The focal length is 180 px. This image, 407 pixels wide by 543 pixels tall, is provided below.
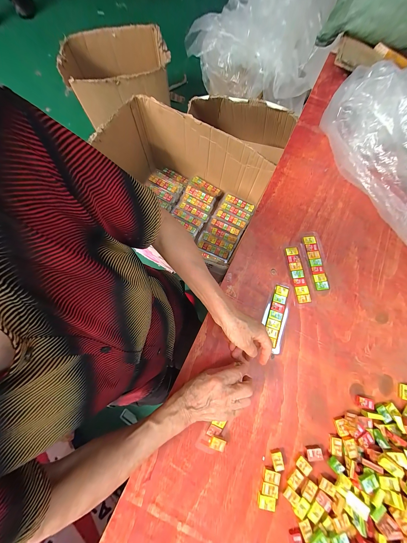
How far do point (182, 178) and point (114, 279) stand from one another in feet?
2.325

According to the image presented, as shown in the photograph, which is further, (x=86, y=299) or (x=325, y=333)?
(x=325, y=333)

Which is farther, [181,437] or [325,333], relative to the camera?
[325,333]

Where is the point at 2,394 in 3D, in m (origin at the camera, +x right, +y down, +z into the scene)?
(-0.173, 0.105, 0.158)

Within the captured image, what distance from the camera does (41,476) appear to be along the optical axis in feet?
0.739

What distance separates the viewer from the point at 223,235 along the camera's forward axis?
72.8cm

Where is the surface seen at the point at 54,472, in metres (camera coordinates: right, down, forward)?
(-0.197, 0.265, 0.243)

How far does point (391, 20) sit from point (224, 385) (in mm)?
1016

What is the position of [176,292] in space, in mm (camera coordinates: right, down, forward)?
(-67, 50, 449)

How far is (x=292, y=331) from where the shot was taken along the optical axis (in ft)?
1.194

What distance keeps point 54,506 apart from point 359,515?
1.421ft

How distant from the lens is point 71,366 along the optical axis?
0.219 m

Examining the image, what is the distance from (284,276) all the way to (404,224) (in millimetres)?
258

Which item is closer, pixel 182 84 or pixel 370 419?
pixel 370 419

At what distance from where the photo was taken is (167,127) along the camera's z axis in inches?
25.15

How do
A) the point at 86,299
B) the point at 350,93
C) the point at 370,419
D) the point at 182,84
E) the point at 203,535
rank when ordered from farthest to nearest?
the point at 182,84 → the point at 350,93 → the point at 370,419 → the point at 203,535 → the point at 86,299

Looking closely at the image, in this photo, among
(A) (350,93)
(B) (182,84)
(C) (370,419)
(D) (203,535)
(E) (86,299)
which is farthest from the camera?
(B) (182,84)

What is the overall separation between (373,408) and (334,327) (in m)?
0.146

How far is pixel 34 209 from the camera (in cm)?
15.7

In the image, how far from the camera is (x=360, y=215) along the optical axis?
1.418 ft

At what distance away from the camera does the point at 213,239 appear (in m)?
0.723

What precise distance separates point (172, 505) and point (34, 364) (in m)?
0.327

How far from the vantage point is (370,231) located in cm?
42.6
